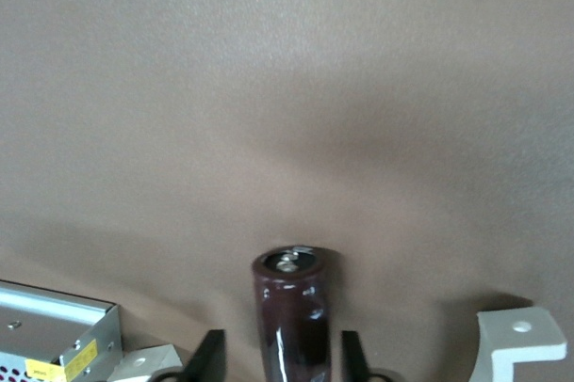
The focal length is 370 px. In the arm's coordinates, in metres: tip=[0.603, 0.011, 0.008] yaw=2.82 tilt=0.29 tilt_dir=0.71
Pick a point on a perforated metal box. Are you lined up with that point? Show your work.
Perforated metal box: at (47, 338)
Going straight down, the gripper lands at: (281, 362)
Offset right in the picture ≈ -0.108 m
Offset up in the picture ≈ 0.010 m
Picture right, in the arm's axes = (cos(yaw), sin(yaw)) = (cos(2.82), sin(2.82)) = (-0.949, 0.316)
Picture up, in the arm's axes = (-sin(yaw), cos(yaw)) = (-0.316, -0.949)
Move = offset right × picture right + offset up × picture up = -0.108 × (-0.949, 0.316) + 0.010 × (-0.316, -0.949) = (0.099, -0.044) m
New position = tip + move = (0.603, 0.011) + (0.099, -0.044) = (0.702, -0.033) m
Distance to move = √(0.099² + (-0.044)²) = 0.108 m
Lined up (within 0.02 m)? 0.108 ≥ 0.02, so no
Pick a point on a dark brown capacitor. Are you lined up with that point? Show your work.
Dark brown capacitor: at (293, 319)
Going straight down, the gripper lands at: (281, 362)
Offset right in the picture ≈ 0.009 m
Offset up in the picture ≈ 0.035 m
Picture right, in the arm's axes = (cos(yaw), sin(yaw)) = (cos(2.82), sin(2.82)) = (-0.949, 0.316)
Picture up, in the arm's axes = (-sin(yaw), cos(yaw)) = (-0.316, -0.949)
Move = offset right × picture right + offset up × picture up = 0.009 × (-0.949, 0.316) + 0.035 × (-0.316, -0.949) = (-0.020, -0.030) m
New position = tip + move = (0.603, 0.011) + (-0.020, -0.030) = (0.583, -0.019) m
Distance to move = √((-0.020)² + (-0.030)²) = 0.036 m
Lined up (within 0.02 m)? 0.036 ≥ 0.02, so no
